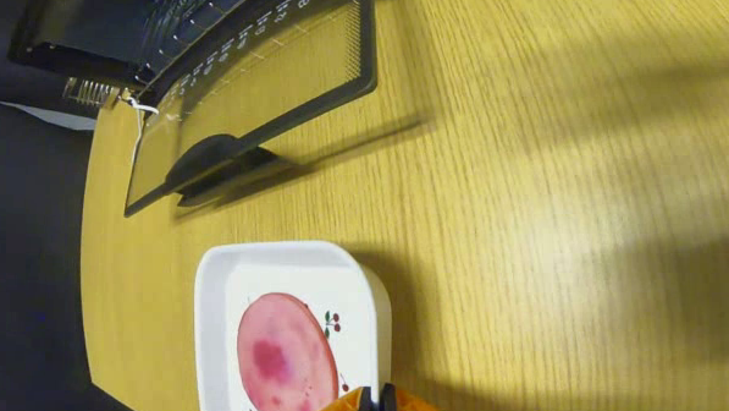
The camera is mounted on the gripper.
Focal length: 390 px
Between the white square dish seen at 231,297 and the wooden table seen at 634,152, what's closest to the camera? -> Going with the wooden table.
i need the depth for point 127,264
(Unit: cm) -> I'd estimate 37.6 cm.
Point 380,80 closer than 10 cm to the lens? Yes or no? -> no
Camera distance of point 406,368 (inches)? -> Roughly 6.6 in from the viewpoint.
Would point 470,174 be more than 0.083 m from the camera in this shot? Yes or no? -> yes
